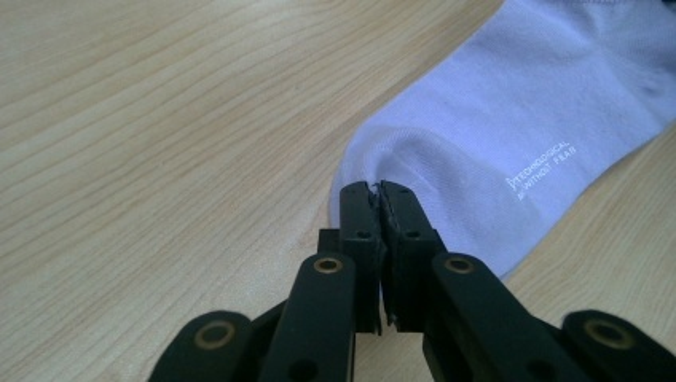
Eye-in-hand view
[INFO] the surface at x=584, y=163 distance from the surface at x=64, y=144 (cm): 23.2
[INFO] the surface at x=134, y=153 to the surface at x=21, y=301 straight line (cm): 6.5
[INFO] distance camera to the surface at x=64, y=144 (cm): 14.5
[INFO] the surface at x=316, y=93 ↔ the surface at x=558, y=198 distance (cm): 11.9
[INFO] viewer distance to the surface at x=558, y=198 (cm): 15.0
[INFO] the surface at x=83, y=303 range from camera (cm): 12.3
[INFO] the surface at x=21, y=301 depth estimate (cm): 12.1
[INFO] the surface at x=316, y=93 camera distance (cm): 16.6
